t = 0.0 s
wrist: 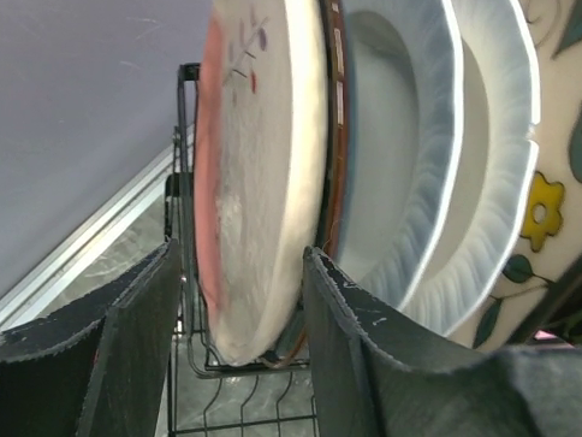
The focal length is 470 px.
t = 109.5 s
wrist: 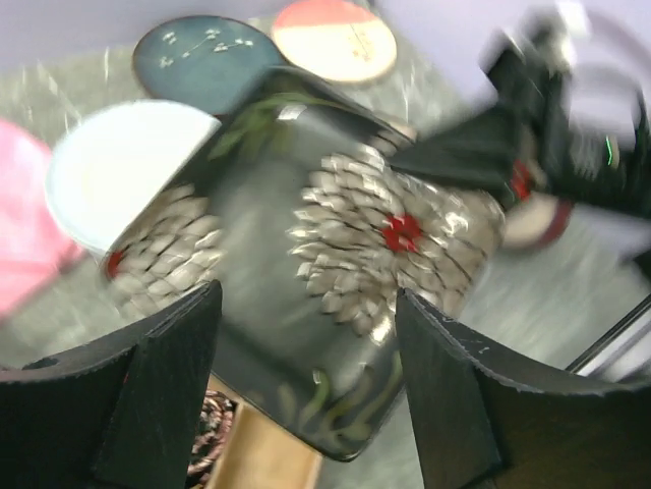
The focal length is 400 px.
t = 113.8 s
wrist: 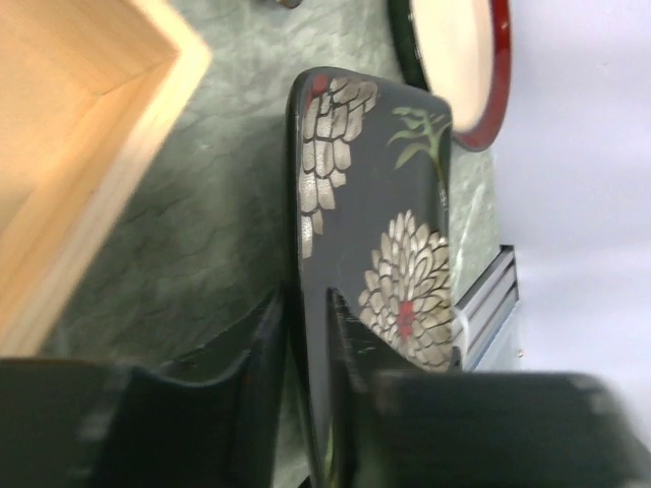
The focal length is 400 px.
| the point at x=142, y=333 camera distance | 14.3 cm |
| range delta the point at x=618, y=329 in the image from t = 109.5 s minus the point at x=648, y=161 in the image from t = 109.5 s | 25.4 cm |
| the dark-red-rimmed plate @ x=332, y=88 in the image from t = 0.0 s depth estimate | 14.7 cm |
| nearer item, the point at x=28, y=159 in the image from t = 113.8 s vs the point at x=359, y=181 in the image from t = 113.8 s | the point at x=28, y=159 in the image from t = 113.8 s |
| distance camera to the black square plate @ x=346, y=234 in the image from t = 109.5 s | 26.0 cm |
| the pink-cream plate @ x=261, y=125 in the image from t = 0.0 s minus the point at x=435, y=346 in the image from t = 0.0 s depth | 10.8 cm |
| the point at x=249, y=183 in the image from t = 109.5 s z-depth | 26.4 cm |
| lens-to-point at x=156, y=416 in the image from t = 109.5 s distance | 9.3 cm |
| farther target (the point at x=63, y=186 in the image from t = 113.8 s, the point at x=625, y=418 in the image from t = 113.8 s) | the point at x=63, y=186 in the image from t = 113.8 s |
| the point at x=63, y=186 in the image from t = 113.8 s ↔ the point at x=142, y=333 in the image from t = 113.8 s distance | 6.4 cm |
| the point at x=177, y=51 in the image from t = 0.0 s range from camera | 45.6 cm |
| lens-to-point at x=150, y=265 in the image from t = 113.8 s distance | 14.4 cm |
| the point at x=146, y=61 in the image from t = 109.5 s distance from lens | 56.2 cm |
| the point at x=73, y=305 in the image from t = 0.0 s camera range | 9.2 cm |
